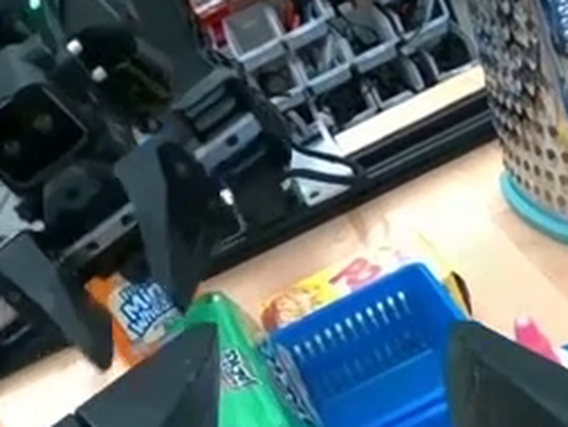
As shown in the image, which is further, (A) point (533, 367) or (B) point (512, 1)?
(B) point (512, 1)

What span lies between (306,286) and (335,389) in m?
0.08

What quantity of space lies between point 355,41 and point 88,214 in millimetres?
2021

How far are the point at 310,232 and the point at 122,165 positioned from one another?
0.36m

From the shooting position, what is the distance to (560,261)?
1.537 feet

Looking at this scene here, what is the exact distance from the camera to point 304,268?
60.8 centimetres

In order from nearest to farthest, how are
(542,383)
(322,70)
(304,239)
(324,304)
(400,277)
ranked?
(542,383), (400,277), (324,304), (304,239), (322,70)

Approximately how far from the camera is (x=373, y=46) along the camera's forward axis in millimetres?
2263

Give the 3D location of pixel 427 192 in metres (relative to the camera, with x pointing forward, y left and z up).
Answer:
(0.622, -0.122, 0.018)

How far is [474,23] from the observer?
0.49 metres

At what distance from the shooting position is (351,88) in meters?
2.29

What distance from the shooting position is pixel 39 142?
0.32m

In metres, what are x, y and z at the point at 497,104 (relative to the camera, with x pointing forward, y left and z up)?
(0.514, -0.149, 0.076)

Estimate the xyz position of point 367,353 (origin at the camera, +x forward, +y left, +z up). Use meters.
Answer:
(0.434, -0.049, -0.084)

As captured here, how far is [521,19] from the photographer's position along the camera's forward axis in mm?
427

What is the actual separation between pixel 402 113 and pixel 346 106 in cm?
155.0

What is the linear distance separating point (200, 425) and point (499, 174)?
0.55 m

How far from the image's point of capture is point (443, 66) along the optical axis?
7.537 feet

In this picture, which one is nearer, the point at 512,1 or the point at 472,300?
the point at 512,1

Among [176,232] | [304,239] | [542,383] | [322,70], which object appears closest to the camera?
[542,383]

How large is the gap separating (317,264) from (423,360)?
0.19 metres

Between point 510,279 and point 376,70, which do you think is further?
point 376,70

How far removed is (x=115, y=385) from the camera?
8.0 centimetres
